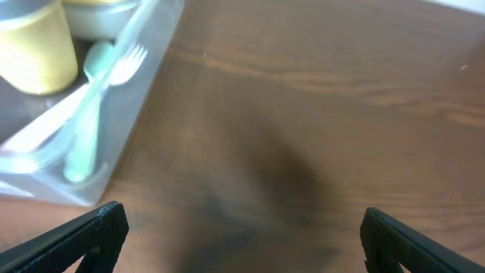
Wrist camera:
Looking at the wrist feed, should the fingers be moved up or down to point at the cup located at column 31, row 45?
up
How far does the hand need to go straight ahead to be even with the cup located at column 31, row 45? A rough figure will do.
131 millimetres
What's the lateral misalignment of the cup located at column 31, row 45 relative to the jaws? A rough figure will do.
166 millimetres left
